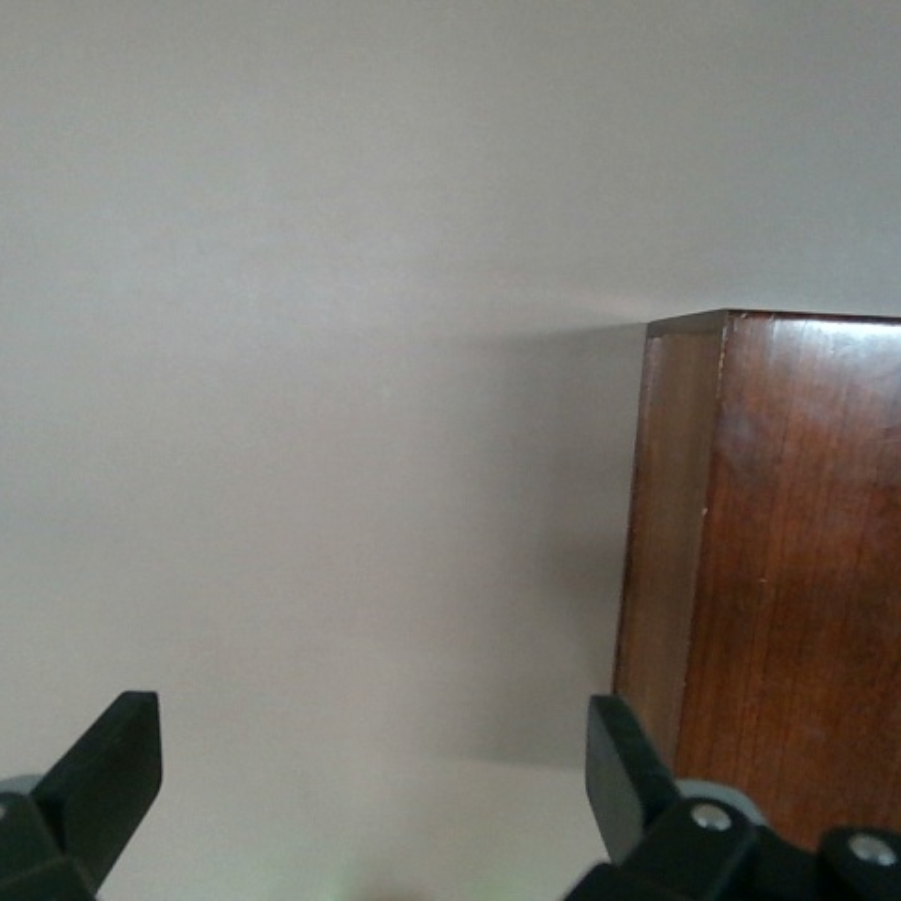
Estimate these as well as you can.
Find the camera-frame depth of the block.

41.5 cm

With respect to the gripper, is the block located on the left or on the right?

right

